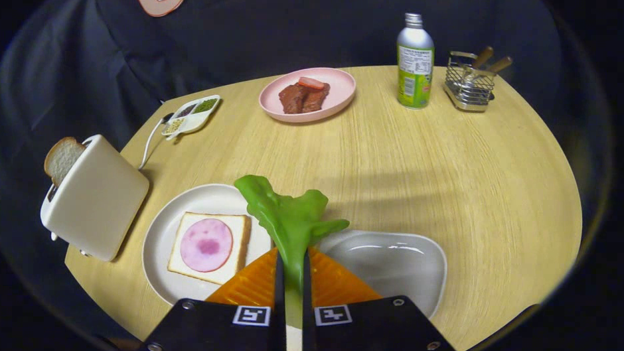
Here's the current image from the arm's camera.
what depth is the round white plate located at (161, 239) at Depth: 10.0 inches.
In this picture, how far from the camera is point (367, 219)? 9.7 inches.
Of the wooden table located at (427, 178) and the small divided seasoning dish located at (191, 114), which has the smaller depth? I'd say the wooden table.
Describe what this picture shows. A gripper holds a green lettuce-like leaf over a table set with a toaster, a bottle, a small wire basket and several dishes of food.
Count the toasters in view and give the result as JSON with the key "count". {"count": 1}
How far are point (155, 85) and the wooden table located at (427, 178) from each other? My estimate is 47.1 inches.
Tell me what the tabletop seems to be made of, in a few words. Light-coloured wood
